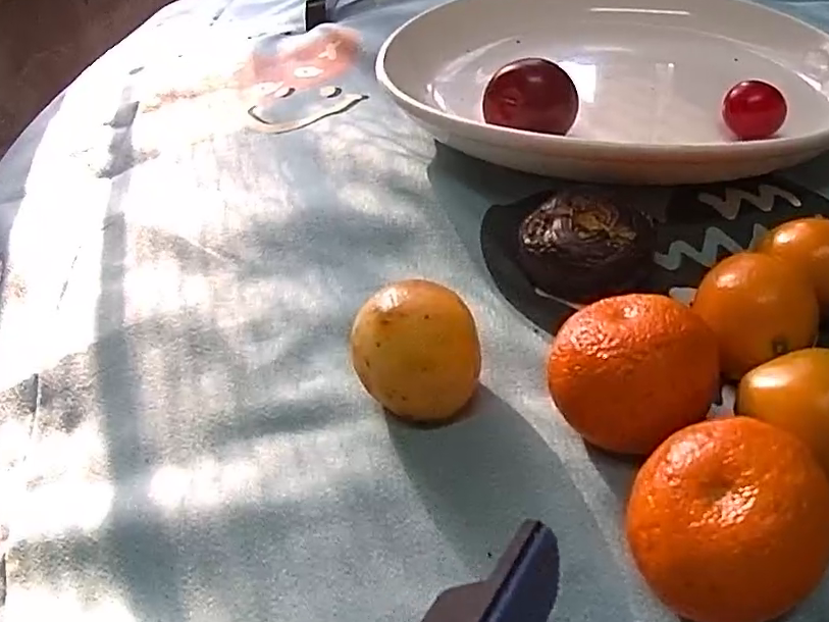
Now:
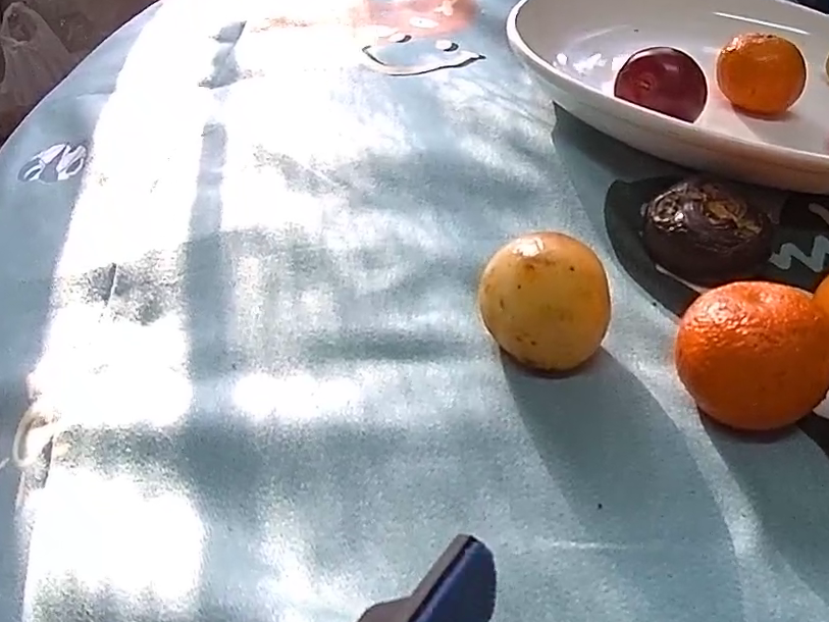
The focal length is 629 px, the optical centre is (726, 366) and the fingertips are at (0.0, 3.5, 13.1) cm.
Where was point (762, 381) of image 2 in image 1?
[630, 405]
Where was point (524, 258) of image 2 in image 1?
[380, 314]
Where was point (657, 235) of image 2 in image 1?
[530, 258]
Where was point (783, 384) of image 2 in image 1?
[653, 404]
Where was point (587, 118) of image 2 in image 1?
[459, 146]
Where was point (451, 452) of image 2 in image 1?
[342, 518]
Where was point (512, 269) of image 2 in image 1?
[370, 327]
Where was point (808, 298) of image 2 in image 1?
[680, 304]
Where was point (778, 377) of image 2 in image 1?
[647, 398]
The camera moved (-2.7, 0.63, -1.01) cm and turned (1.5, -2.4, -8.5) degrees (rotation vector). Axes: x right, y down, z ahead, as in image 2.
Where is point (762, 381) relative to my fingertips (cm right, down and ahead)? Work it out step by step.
In image 1: (630, 405)
Lens distortion: small
Corrected for the turn = (630, 405) rotated by (-1.5, 2.4, 8.5) degrees = (651, 409)
Shift in x = 651 - 762 = -111 px
Pixels from centre = 651 - 726 = -75 px
Depth = (focal length × move right - pixels from centre × move ahead) / shift = (629 × (-2.7) - (-75) × (-1.01)) / (-111) = (-1698.3 - 75.75) / (-111) = -1774.05 / (-111) = 16.0 cm
Right of the camera = (x - centre x) × depth / focal length = (762 - 726) × 16.0 / 629 = 0.9 cm
Down from the camera = (y - centre y) × depth / focal length = (381 - 366) × 16.0 / 629 = 0.4 cm
Offset = (right, down, depth) - fingertips = (0.9, 0.4, 16.0) - (0.0, 3.5, 13.1) = (0.9, -3.1, 2.9) cm
Would closing now pinch that exact spot? no
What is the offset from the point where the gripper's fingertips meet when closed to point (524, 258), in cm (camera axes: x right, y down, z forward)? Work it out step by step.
In image 1: (380, 314)
Lens distortion: too large to triangulate
Depth ≈ 15.6 cm
Right of the camera ≈ -5.3 cm
Down from the camera ≈ -2.8 cm
Offset = (right, down, depth) - fingertips = (-5.3, -2.8, 15.6) - (0.0, 3.5, 13.1) = (-5.3, -6.3, 2.5) cm
Would closing now pinch that exact spot? no
